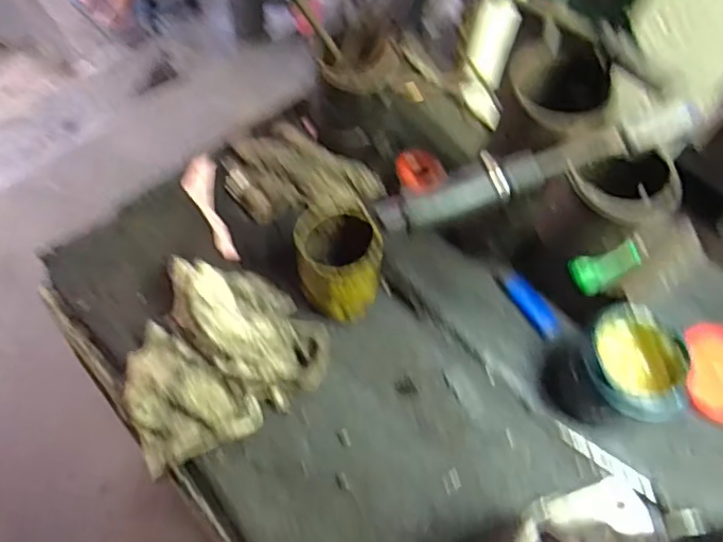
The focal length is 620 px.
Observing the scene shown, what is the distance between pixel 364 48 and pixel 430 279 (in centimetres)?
25.8

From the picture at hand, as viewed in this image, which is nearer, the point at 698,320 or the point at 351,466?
the point at 351,466

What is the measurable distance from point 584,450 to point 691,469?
10.5 cm

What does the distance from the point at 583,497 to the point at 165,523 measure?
1155mm

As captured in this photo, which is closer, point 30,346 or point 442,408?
point 442,408

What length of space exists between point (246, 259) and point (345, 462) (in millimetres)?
243

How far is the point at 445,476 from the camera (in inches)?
23.58

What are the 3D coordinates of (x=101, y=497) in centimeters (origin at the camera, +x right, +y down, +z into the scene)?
(-58.1, 50.3, 136.7)

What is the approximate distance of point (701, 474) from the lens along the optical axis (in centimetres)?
61.8

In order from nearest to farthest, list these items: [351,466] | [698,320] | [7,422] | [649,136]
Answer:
[649,136], [351,466], [698,320], [7,422]

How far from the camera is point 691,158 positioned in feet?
3.822

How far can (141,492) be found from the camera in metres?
1.380

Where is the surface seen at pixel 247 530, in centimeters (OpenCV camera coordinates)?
(-10.5, 23.6, 56.6)

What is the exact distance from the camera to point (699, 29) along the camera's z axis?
2.340 feet

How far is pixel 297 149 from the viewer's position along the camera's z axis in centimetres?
70.6

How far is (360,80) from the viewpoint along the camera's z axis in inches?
23.76

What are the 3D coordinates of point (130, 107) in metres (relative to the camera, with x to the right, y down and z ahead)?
(-0.779, -0.550, 2.043)

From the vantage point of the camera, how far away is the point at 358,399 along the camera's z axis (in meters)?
0.634

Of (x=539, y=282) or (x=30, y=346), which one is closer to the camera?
(x=539, y=282)

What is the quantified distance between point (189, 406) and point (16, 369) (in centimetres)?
100.8

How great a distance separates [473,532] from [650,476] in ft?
0.601

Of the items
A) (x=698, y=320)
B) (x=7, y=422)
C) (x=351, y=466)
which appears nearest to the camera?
(x=351, y=466)

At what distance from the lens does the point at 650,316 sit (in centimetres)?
57.6
